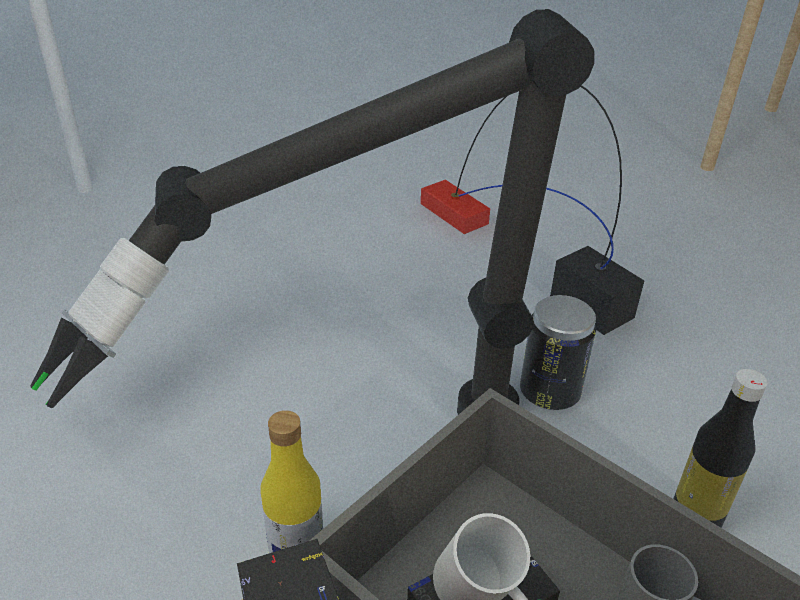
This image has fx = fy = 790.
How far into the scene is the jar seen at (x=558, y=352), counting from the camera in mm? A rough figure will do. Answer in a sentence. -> The camera is 1007 mm from the jar seen at (x=558, y=352).
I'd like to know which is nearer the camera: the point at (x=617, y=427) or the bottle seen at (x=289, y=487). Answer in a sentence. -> The bottle seen at (x=289, y=487) sits closer.
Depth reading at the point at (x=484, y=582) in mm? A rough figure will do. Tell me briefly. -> Roughly 782 mm.
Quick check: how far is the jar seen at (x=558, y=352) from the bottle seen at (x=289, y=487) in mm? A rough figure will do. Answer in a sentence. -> It comes to 410 mm.
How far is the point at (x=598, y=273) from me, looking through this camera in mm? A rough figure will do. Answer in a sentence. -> The camera is 1199 mm from the point at (x=598, y=273).
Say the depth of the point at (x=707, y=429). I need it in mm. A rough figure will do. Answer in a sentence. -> It's 846 mm away.
